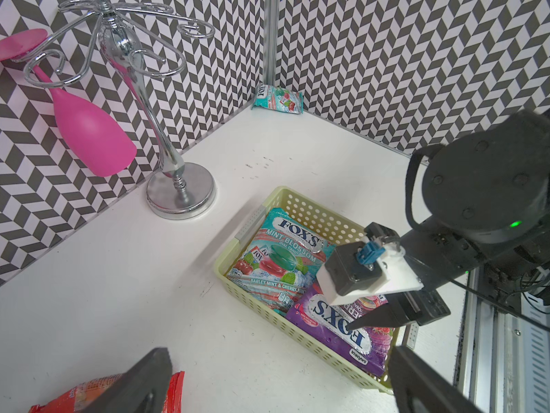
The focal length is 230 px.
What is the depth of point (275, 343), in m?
0.370
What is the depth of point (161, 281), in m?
0.415
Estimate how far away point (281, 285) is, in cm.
35.3
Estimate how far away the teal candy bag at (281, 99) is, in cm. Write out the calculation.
Real size ≈ 14.6 cm
Edges: (255, 96), (302, 102)
Size in pixels = √((302 − 255)² + (102 − 96)²) = 47 px
Depth = focal length × real size ÷ size in pixels = 230 × 14.6 ÷ 47 = 71.4 cm
